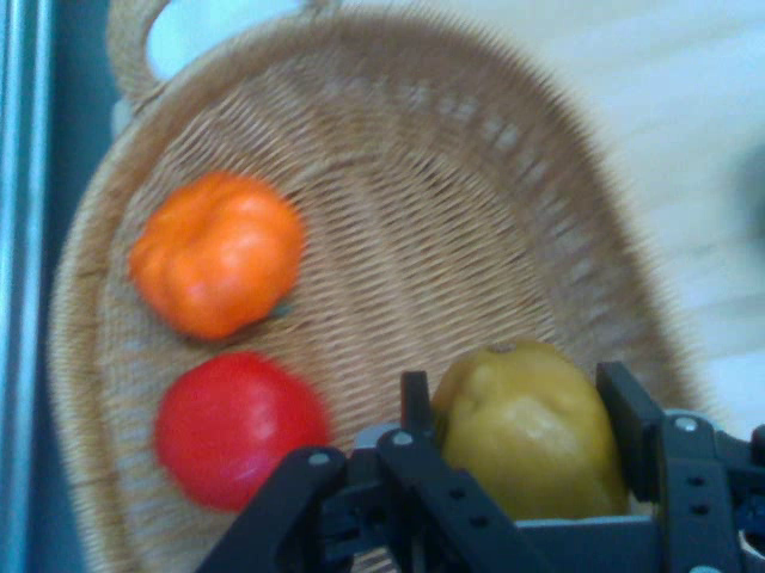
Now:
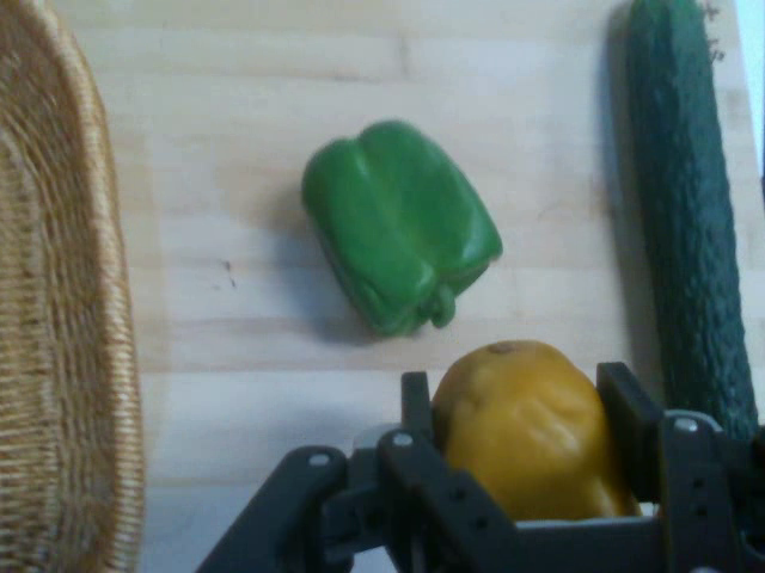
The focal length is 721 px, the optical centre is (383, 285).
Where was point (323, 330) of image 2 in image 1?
out of view
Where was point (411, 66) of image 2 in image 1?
out of view
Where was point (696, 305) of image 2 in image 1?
out of view
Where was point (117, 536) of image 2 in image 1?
hidden
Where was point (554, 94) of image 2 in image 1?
out of view
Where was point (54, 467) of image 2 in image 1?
hidden
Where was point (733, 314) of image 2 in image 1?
out of view
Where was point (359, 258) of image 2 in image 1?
out of view
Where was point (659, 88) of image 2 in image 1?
out of view
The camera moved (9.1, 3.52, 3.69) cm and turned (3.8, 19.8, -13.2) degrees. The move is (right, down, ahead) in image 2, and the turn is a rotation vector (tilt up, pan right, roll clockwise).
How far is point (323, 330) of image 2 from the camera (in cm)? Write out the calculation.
Same point in image 1: out of view, so can't triangulate
Estimated depth ~ 32.1 cm
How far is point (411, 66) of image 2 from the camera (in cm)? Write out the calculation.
Same point in image 1: out of view, so can't triangulate
Estimated depth ~ 35.0 cm
